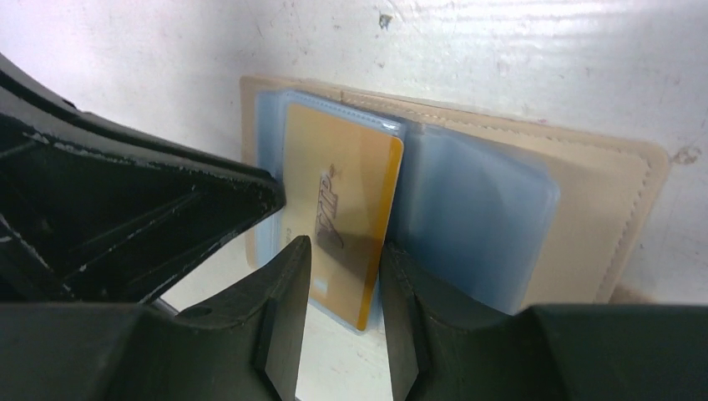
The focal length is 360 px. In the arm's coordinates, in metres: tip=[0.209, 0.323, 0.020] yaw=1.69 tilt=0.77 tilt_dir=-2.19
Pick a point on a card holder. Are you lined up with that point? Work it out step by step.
Card holder: pixel (618, 209)
Going straight down, the gripper lands at: (345, 242)
Gap right in the image ~ 0.085 m
Gap up in the image ~ 0.032 m
Image right, in the arm's axes = (cos(yaw), sin(yaw)) = (cos(1.69), sin(1.69)) = (-0.119, 0.993)
Image up, in the arm's axes = (-sin(yaw), cos(yaw)) = (-0.993, -0.119)
Move = gap right * image right + gap up * image up = 0.085 * (-0.119, 0.993) + 0.032 * (-0.993, -0.119) = (-0.042, 0.081) m
Goal = tip + move = (0.209, 0.323) + (-0.042, 0.081) = (0.167, 0.404) m
Length of the move = sqrt((-0.042)**2 + 0.081**2) = 0.091 m
Lined up (within 0.02 m)? 0.091 >= 0.02, so no
